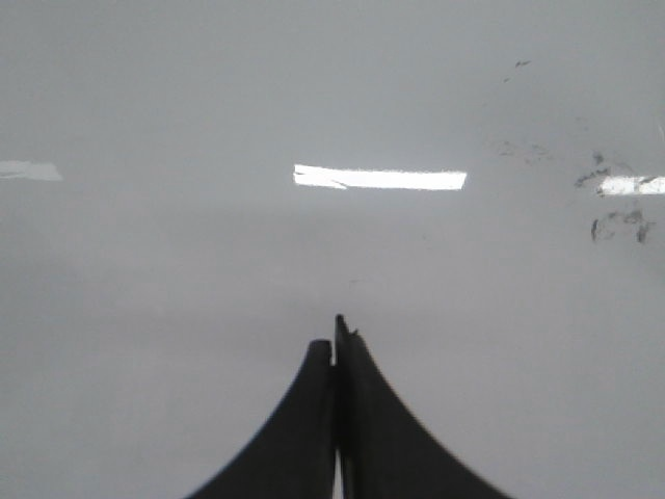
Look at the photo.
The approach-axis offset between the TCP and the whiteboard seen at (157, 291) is 20.7cm.
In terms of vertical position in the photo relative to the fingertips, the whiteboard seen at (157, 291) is further up.
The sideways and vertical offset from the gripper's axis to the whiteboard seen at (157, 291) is 11.8cm to the left and 8.2cm down.
